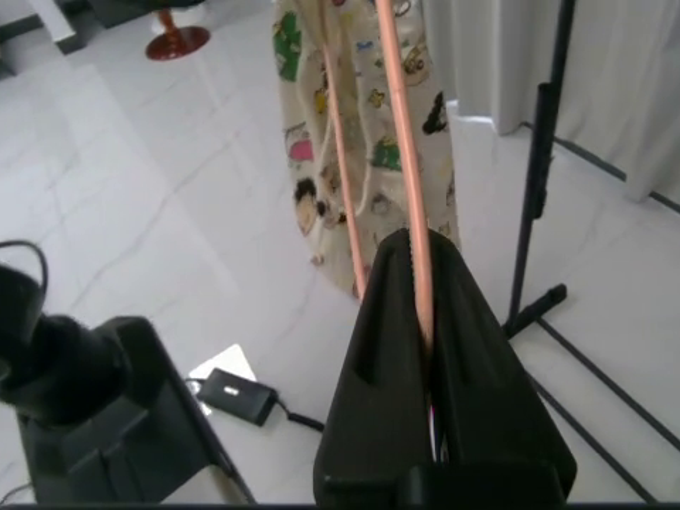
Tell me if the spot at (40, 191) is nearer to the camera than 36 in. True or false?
false
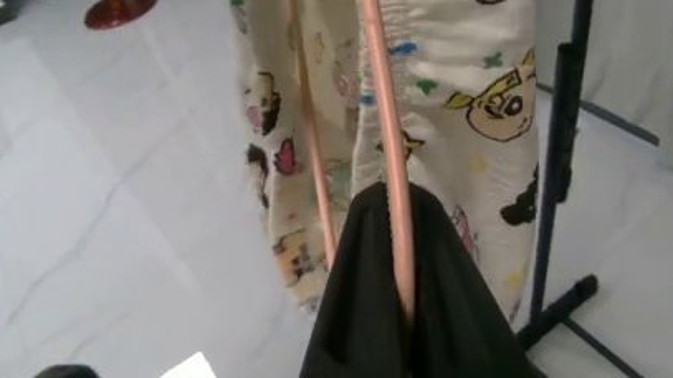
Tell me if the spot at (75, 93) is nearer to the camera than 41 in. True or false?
false
